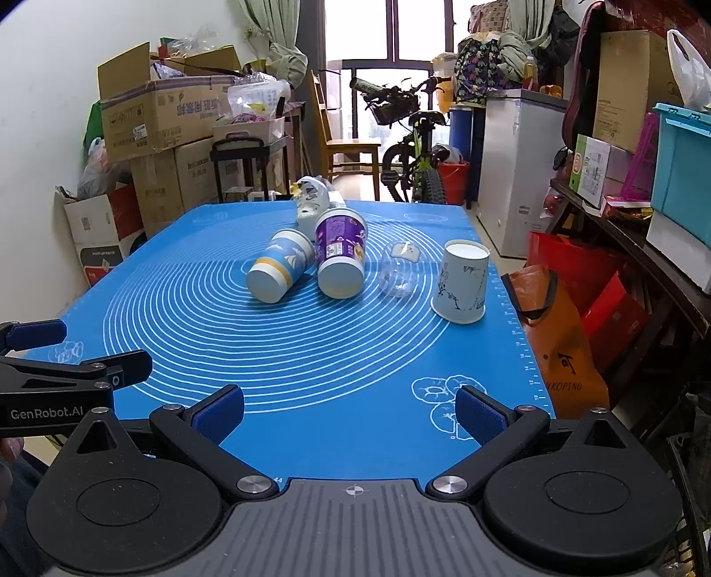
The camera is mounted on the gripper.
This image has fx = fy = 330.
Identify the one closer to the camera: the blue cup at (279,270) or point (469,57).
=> The blue cup at (279,270)
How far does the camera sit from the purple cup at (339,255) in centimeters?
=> 39.7 cm
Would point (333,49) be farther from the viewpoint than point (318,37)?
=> Yes
